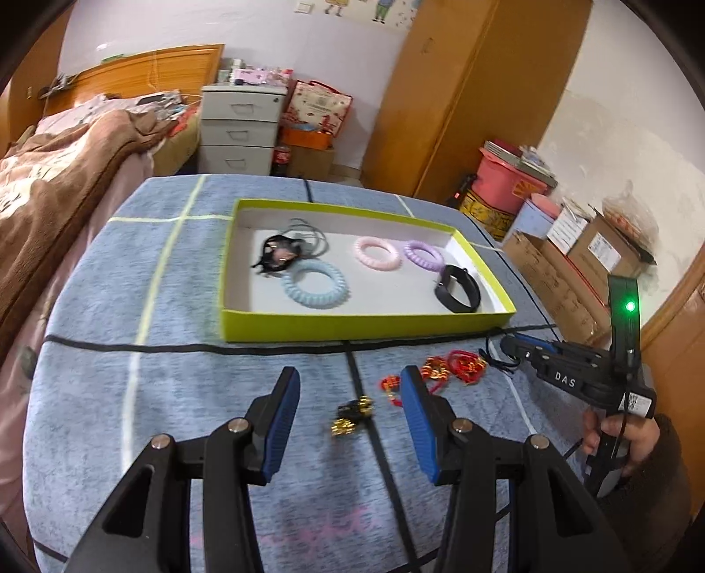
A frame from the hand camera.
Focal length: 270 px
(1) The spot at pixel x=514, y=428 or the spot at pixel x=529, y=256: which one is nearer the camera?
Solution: The spot at pixel x=514, y=428
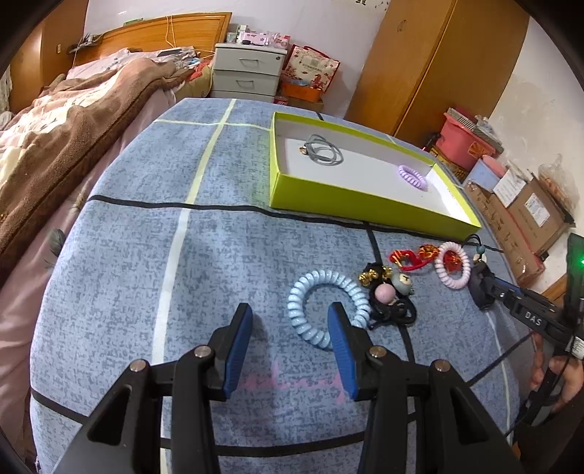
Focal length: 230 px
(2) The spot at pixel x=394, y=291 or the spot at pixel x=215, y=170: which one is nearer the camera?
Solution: The spot at pixel x=394, y=291
